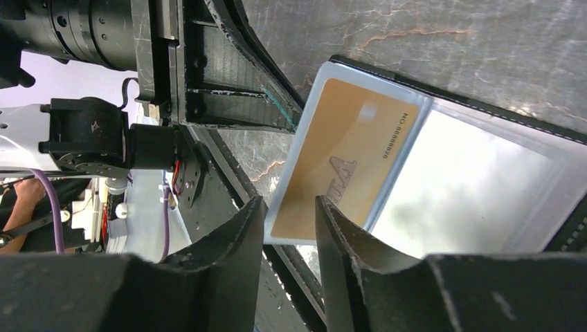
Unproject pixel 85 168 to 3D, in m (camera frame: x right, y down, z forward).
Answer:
(-0.238, 0.001, 0.341)

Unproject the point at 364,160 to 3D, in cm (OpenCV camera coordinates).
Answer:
(3.6, -0.4, 14.9)

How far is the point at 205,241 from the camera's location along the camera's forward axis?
89 millimetres

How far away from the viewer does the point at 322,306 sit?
0.223 metres

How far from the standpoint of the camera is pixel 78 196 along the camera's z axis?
1258 mm

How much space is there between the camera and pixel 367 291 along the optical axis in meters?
0.048

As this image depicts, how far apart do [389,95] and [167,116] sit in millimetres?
131

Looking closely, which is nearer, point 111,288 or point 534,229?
point 111,288

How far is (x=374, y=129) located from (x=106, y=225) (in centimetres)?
82.4

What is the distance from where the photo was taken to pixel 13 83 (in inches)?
7.89

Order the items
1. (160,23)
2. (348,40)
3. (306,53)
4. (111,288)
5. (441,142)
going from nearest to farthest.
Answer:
(111,288), (441,142), (160,23), (348,40), (306,53)

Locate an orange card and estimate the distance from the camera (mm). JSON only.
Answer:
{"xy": [340, 166], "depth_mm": 146}

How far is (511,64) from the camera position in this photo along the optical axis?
0.403 feet

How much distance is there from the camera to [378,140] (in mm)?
146

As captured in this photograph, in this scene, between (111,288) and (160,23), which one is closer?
(111,288)

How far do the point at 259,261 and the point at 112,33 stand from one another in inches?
6.20

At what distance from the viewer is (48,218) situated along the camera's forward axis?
113.0cm

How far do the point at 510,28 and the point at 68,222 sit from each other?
4.903 ft
